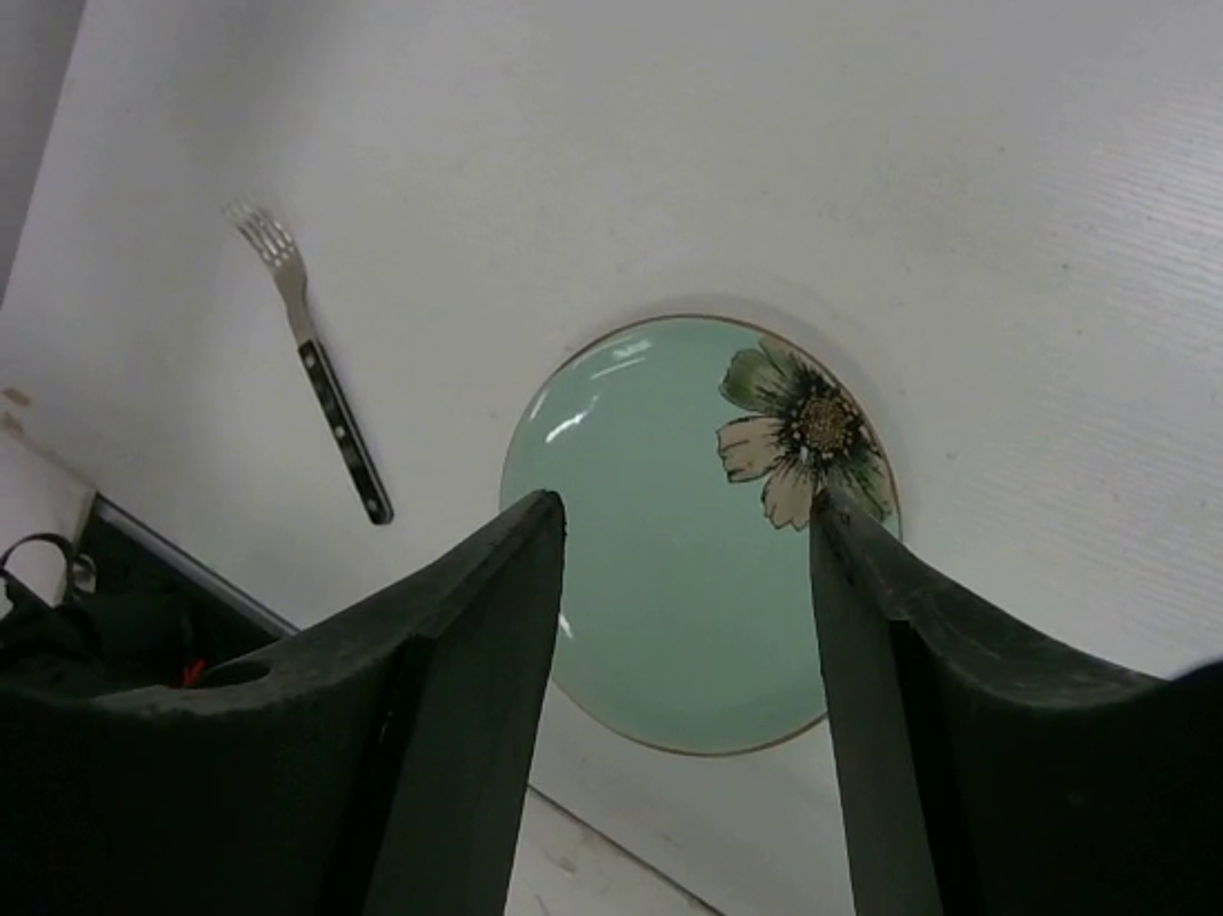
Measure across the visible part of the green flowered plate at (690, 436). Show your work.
Actual span ≈ 20.0 cm
Edges: (606, 723), (767, 335)
Span in pixels = √((767 − 606)² + (723 − 335)²) = 420 px
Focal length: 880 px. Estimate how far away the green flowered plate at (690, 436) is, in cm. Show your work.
Distance = focal length × actual span ÷ span in pixels = 880 × 20.0 ÷ 420 = 41.9 cm
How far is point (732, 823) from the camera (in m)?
0.41
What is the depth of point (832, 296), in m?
0.39
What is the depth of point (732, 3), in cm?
41.6
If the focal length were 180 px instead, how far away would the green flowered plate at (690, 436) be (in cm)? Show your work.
Distance = focal length × actual span ÷ span in pixels = 180 × 20.0 ÷ 420 = 8.6 cm
